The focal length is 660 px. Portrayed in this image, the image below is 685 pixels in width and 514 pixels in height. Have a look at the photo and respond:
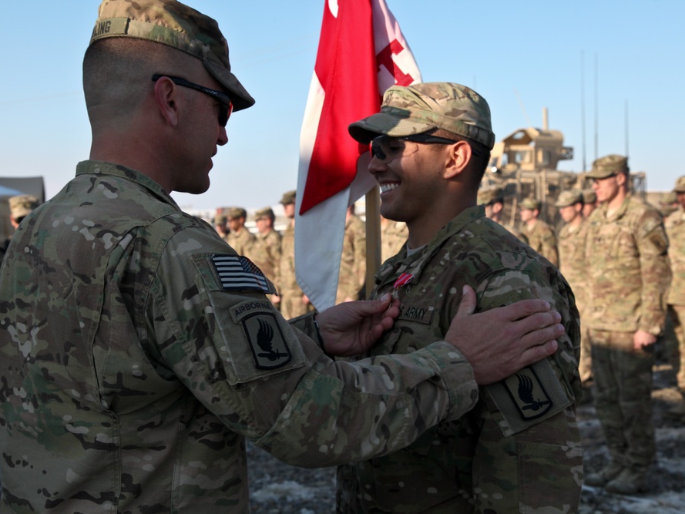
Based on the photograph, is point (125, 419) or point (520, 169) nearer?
point (125, 419)

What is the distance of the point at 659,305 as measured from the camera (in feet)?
16.7

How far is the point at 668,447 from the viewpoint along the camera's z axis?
5.86 meters

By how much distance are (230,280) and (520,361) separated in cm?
74

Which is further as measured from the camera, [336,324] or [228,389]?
[336,324]

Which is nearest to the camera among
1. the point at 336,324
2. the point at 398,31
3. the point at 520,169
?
the point at 336,324

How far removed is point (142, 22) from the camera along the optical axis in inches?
64.7

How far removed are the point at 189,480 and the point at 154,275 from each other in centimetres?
48

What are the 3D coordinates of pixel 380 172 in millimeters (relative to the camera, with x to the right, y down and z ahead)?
(129, -290, 2248)

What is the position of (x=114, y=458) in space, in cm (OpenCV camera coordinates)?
(-51, 45, 145)

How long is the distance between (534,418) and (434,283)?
1.59ft

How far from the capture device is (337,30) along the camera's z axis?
10.8 feet

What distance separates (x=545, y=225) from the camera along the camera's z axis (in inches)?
386

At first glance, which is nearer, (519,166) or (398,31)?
(398,31)

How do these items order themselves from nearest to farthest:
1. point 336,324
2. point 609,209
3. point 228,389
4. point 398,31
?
point 228,389, point 336,324, point 398,31, point 609,209

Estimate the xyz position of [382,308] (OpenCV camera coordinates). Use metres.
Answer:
(0.13, 0.16, 2.07)

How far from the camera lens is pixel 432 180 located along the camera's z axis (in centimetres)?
215

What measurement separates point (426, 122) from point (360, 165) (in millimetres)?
1243

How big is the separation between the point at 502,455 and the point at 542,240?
27.4ft

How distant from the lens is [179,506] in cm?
147

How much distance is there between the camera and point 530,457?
5.46ft

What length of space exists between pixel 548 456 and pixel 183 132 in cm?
125

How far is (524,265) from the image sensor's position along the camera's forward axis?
183cm
